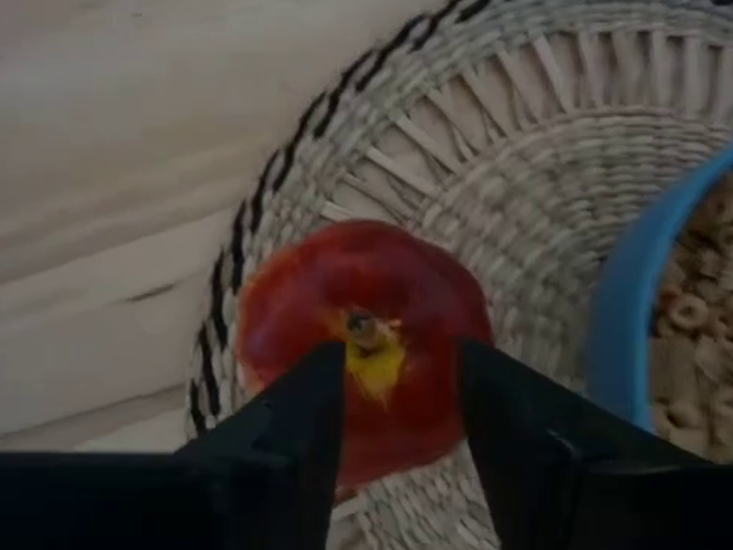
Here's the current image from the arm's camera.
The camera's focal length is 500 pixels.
* **pixel <501, 482> observed depth:** 0.083 metres.
* **the red apple near <362, 344> camera depth:** 0.114 metres.
* **Distance (pixel <16, 193>, the red apple near <362, 344>):** 0.160 metres.
* **depth reading for pixel <625, 368>:** 0.137 metres.
* **greater camera distance (pixel <684, 442>, pixel <513, 196>):** Pixel <513, 196>.
* **line length pixel <513, 196> to pixel <625, 368>:** 0.091 metres.
